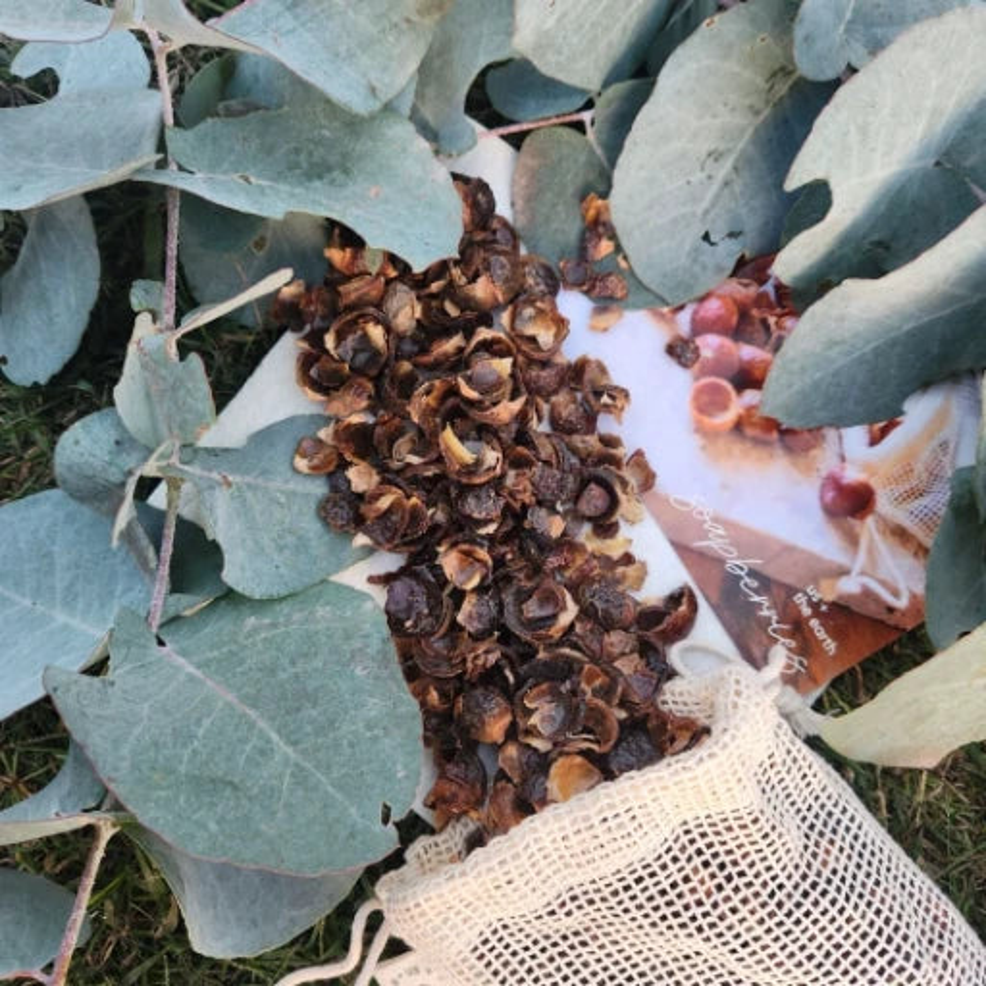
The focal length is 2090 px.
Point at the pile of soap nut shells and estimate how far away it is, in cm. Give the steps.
Position in the image: (490, 517)
Endpoints: (351, 233), (582, 788)
Span in pixels = √((582 - 351)² + (788 - 233)²) = 601 px
Physical span ≈ 21.3 cm
Distance = focal length × physical span / span in pixels = 2090 × 21.3 / 601 = 74.1 cm
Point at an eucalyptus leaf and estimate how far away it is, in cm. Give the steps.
Position in the image: (255, 728)
Endpoints: (54, 701), (416, 752)
Span in pixels = √((416 - 54)² + (752 - 701)²) = 366 px
Physical span ≈ 11.7 cm
Distance = focal length × physical span / span in pixels = 2090 × 11.7 / 366 = 66.8 cm
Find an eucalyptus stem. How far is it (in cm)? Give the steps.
Position in the image: (170, 193)
Endpoints: (151, 27), (174, 328)
Span in pixels = √((174 - 151)² + (328 - 27)²) = 302 px
Physical span ≈ 10.1 cm
Distance = focal length × physical span / span in pixels = 2090 × 10.1 / 302 = 69.9 cm
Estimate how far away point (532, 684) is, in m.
0.729
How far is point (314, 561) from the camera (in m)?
0.722
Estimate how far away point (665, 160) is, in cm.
73.7
